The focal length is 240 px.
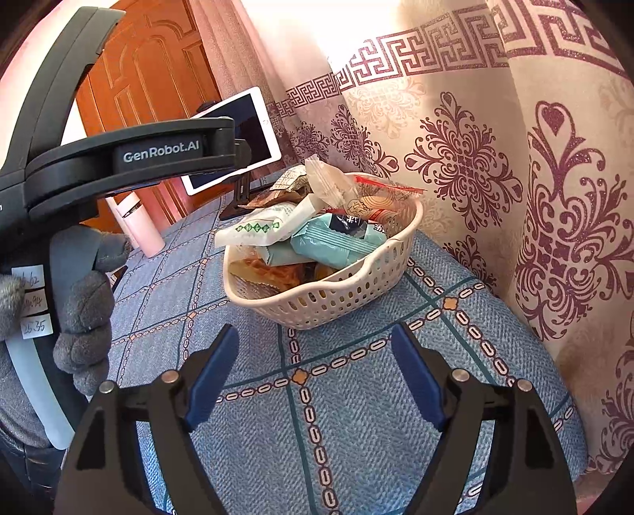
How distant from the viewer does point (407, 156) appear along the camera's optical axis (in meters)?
0.235

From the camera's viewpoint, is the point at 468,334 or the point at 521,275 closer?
the point at 521,275

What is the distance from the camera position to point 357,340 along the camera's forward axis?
178 mm

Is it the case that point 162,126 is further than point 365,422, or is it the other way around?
point 365,422

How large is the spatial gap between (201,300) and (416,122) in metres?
0.335

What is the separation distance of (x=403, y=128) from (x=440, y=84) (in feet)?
0.227

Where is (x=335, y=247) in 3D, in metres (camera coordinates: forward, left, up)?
(0.167, -0.014, 0.009)

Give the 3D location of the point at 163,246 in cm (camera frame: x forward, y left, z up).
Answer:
(53.0, 38.7, 3.9)

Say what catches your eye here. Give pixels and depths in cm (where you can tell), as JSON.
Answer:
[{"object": "pale teal packet", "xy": [337, 237], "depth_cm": 16.7}, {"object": "basket", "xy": [337, 293]}]

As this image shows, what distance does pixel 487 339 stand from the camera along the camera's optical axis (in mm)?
126

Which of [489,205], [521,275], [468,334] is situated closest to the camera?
[521,275]

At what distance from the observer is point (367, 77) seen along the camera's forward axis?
0.628 ft

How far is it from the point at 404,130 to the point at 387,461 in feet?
0.934

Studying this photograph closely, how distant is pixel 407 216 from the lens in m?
0.182

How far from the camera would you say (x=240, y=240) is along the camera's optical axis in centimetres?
16.8

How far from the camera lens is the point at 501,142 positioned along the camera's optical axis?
12.8 centimetres

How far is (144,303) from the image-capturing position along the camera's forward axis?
0.344 meters

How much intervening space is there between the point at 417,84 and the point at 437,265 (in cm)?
17.8
